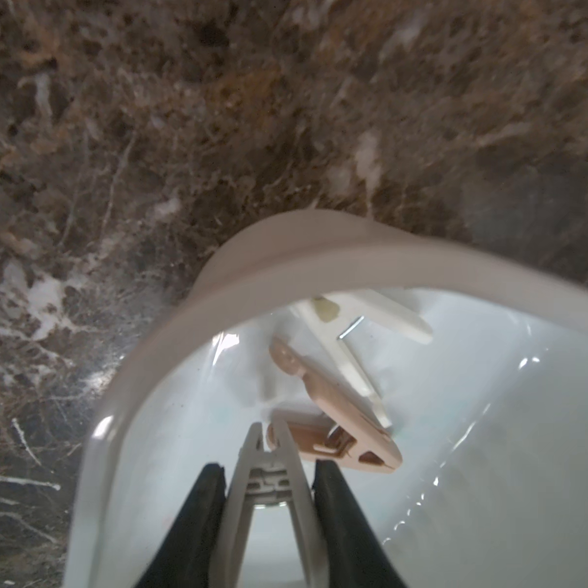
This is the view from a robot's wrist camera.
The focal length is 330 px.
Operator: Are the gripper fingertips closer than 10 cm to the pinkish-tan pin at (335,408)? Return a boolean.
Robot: True
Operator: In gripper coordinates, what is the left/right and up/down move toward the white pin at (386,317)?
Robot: It's 3.7 cm right and 3.3 cm up in the gripper's frame.
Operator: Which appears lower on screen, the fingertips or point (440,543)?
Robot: In the image, point (440,543) appears lower than the fingertips.
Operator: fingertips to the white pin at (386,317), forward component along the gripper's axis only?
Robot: Around 3.0 cm to go.
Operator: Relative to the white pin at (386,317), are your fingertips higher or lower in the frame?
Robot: The fingertips are lower in the frame.
